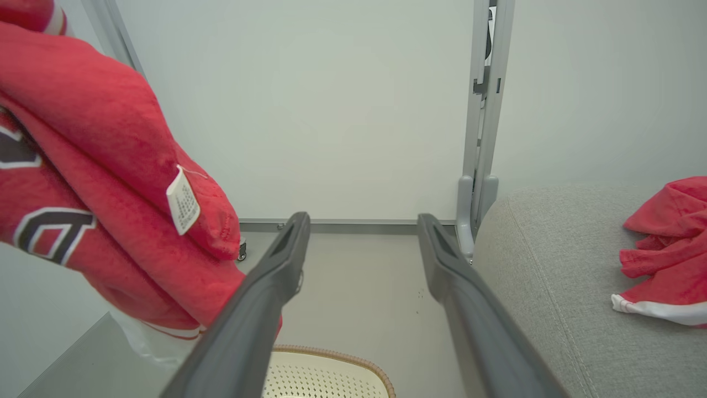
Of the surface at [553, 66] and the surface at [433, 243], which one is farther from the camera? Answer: the surface at [553, 66]
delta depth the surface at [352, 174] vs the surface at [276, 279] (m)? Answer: around 0.784 m
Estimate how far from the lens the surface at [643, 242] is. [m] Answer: around 0.308 m
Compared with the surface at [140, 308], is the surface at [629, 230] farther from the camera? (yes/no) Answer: yes
